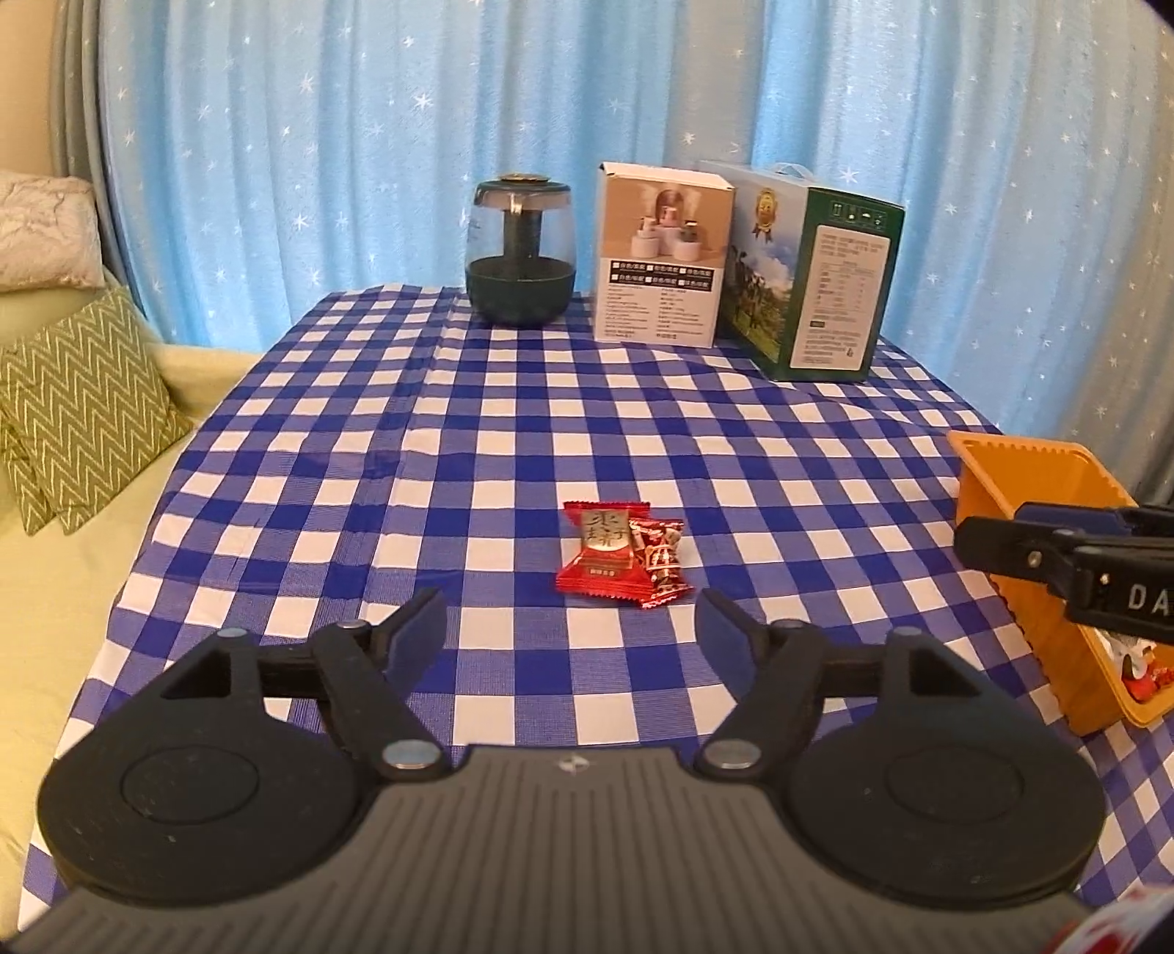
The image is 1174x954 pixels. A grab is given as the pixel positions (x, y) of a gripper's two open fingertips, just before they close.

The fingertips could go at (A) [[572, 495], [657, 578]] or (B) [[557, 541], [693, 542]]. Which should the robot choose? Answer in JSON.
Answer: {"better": "B", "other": "finger_hits_object"}

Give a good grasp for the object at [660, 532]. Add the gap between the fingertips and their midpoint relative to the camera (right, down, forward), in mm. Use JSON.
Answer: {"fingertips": [[560, 550], [696, 561]], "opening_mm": 79, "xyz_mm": [33, 52, 309]}

